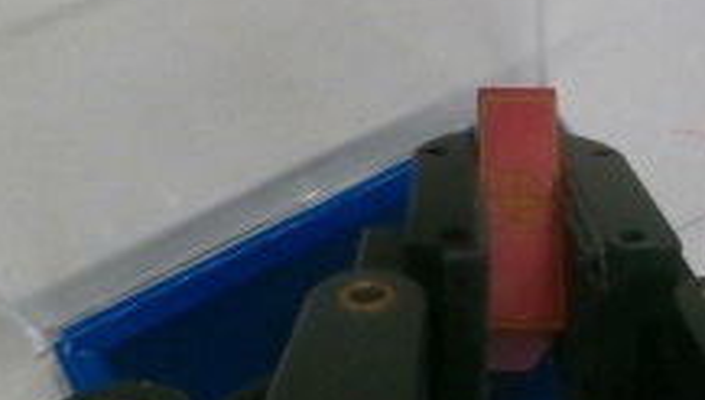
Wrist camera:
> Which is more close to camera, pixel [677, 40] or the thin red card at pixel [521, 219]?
That's the thin red card at pixel [521, 219].
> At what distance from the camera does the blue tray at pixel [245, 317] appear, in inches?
Roughly 6.5 in.
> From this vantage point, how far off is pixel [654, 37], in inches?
Its depth is about 8.4 in.
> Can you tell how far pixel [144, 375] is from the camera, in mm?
That's 160 mm.
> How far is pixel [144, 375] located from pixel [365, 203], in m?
Just about 0.063 m.
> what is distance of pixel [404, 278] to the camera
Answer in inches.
Approximately 3.2 in.
